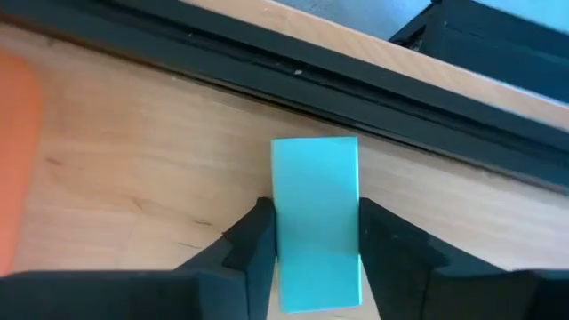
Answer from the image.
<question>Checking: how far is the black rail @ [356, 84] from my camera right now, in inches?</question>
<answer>I'd estimate 4.0 in.</answer>
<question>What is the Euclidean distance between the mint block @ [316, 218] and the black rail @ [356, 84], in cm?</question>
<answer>That's roughly 4.9 cm.</answer>
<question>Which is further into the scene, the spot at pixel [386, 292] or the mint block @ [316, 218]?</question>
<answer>The mint block @ [316, 218] is the farther one.</answer>
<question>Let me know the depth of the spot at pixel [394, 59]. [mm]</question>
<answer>108 mm, roughly.</answer>
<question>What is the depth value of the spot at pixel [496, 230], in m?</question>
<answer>Around 0.128 m.</answer>
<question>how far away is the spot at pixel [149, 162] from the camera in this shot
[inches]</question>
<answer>4.3 in.</answer>
